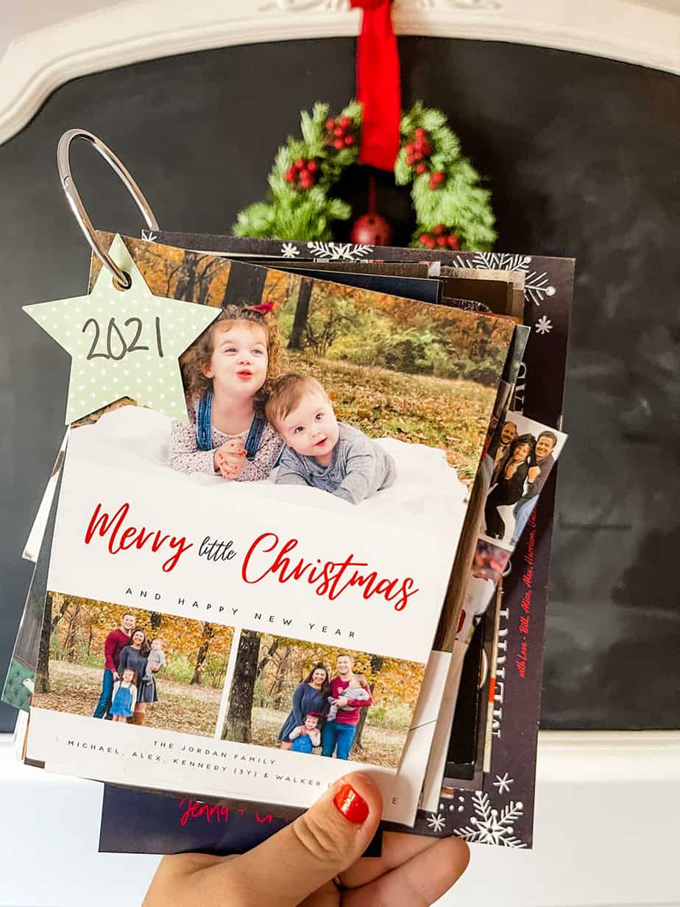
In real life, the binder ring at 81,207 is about 53 mm long.
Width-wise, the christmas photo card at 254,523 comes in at 127 mm.
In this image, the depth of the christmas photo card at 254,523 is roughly 247 mm.
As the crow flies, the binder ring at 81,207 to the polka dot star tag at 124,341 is 44 mm.
